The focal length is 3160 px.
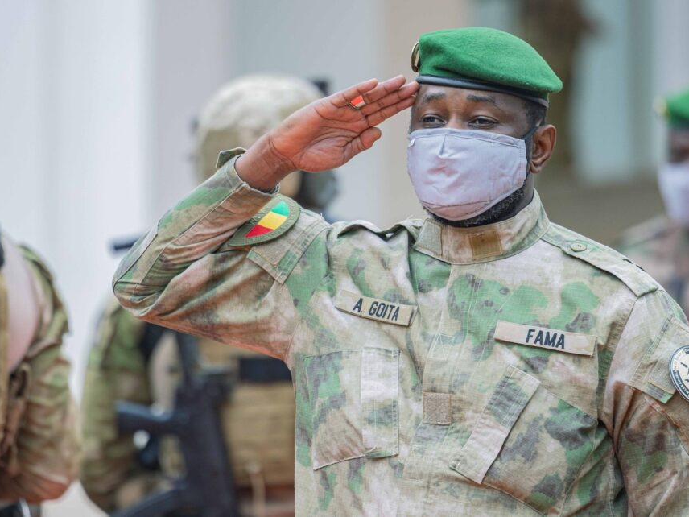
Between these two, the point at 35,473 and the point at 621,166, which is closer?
the point at 35,473

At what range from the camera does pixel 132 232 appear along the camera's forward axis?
19.8 metres

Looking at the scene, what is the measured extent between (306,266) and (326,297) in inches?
4.1

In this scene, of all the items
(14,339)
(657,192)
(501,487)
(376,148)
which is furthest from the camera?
(657,192)

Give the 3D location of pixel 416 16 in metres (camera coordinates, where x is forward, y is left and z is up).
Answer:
(23.64, -0.54, 1.81)

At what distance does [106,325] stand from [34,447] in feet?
7.47

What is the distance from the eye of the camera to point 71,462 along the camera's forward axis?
30.4 feet

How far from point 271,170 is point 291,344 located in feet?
1.42

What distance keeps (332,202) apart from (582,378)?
4.87 meters

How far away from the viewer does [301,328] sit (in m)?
6.87

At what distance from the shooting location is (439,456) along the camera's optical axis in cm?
642

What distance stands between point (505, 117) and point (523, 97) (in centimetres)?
6

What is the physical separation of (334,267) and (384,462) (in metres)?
0.60

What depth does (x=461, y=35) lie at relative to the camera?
21.7ft

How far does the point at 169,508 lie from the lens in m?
11.2

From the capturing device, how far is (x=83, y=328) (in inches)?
781

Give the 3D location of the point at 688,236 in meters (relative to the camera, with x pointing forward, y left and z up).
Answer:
(13.21, -1.44, 0.09)

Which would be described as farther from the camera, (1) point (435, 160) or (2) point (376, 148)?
(2) point (376, 148)

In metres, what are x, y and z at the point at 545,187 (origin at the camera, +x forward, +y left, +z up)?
(40.00, -2.55, 0.90)

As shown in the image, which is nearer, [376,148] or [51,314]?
[51,314]

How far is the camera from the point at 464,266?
6.76 m

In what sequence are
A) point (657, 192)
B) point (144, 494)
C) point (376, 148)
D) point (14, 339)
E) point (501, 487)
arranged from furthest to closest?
point (657, 192), point (376, 148), point (144, 494), point (14, 339), point (501, 487)

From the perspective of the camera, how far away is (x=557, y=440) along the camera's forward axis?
6400 mm
